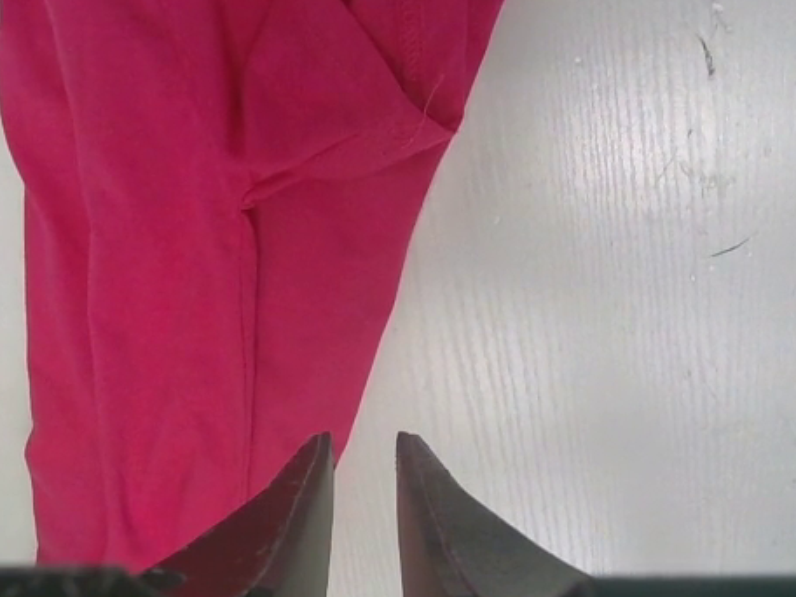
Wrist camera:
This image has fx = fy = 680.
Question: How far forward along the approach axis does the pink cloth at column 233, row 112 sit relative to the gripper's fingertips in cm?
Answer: 13.8 centimetres

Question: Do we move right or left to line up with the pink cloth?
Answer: left

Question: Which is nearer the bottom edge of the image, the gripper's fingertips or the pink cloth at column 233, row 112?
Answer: the gripper's fingertips

